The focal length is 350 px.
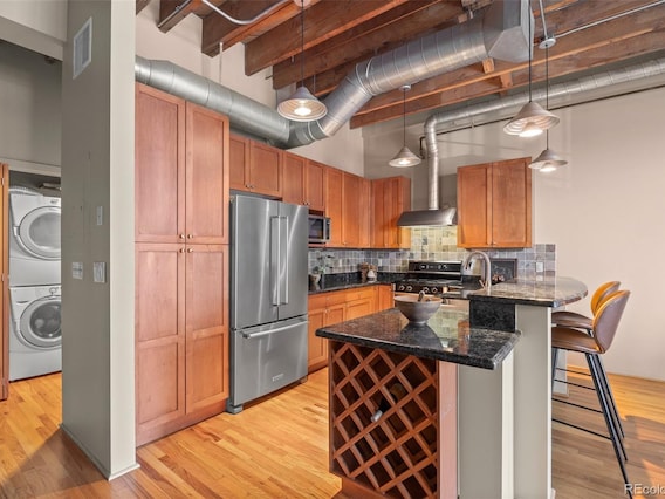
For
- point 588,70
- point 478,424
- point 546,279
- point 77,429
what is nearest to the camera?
point 478,424

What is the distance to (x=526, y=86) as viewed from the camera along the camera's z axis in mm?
4253

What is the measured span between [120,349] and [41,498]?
2.63ft

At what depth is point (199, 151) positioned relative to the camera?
2.68 m

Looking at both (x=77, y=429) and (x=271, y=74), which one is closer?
(x=77, y=429)

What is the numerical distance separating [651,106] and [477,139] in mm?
1693

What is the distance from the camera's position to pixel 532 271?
4325 millimetres

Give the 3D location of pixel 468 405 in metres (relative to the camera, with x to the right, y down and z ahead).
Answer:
(0.59, 0.68, 1.55)

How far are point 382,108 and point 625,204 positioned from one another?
114 inches

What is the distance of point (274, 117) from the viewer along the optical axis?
3.64m

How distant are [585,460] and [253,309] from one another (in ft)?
8.18

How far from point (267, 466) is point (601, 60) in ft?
14.5

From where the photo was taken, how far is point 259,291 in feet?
9.99

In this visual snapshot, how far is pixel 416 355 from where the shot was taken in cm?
137

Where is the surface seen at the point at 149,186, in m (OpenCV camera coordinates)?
(-1.24, -0.42, 2.37)

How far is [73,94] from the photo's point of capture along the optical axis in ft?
7.88

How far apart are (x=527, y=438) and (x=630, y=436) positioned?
4.78ft

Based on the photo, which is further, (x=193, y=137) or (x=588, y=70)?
(x=588, y=70)

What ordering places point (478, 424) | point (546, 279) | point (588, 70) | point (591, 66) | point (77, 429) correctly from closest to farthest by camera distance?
point (478, 424), point (77, 429), point (546, 279), point (591, 66), point (588, 70)

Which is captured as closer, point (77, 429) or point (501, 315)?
point (501, 315)

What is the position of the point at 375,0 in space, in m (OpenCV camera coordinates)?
(0.30, -1.79, 2.56)

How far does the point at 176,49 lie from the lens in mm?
3266

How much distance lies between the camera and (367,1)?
8.49 ft
